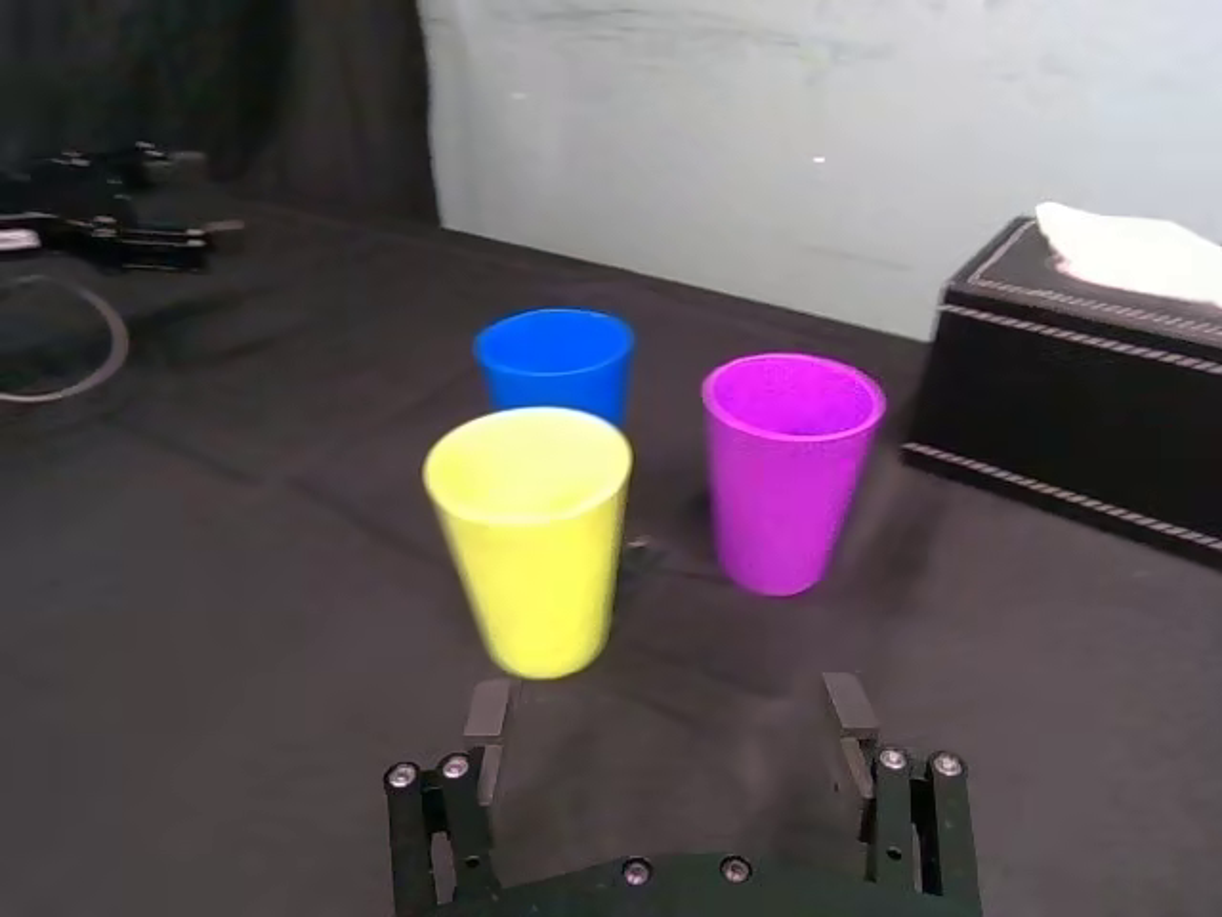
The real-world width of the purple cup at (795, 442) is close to 54 mm.
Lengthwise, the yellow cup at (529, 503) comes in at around 93 mm.
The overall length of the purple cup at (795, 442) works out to 96 mm.
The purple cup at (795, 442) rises 81 mm from the tabletop.
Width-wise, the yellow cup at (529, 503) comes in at 56 mm.
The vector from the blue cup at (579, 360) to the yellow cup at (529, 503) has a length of 100 mm.
